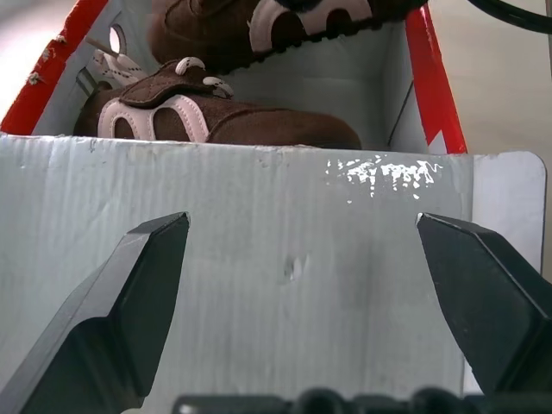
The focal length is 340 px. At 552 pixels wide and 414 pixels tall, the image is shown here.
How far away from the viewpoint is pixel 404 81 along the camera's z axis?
17.8cm

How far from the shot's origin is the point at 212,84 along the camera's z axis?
0.550 feet

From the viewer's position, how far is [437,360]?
0.109 meters

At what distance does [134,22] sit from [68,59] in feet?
0.213

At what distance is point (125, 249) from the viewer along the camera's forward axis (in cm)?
7.3

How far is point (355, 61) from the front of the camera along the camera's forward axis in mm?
224

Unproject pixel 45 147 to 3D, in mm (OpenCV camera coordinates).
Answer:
(-82, -22, 119)

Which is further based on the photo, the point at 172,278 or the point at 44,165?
the point at 44,165

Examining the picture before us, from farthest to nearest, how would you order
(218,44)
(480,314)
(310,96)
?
(310,96) → (218,44) → (480,314)

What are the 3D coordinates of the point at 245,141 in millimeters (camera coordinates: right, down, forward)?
(-13, -28, 142)

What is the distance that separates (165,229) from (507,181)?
100 millimetres

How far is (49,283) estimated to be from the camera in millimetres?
116

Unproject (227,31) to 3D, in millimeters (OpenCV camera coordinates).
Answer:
(-27, -99, 187)

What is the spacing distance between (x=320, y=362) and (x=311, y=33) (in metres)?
0.164

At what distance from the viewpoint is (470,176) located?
0.370ft

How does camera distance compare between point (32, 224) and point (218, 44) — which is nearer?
point (32, 224)

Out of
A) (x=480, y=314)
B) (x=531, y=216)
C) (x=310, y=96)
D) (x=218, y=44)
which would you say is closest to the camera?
(x=480, y=314)

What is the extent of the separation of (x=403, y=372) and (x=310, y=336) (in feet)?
0.105

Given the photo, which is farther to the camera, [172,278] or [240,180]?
[240,180]

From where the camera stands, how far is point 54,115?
0.156 m

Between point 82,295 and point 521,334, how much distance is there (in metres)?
0.082

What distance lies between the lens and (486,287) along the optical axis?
2.84 inches

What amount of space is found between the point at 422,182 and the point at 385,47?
131 mm
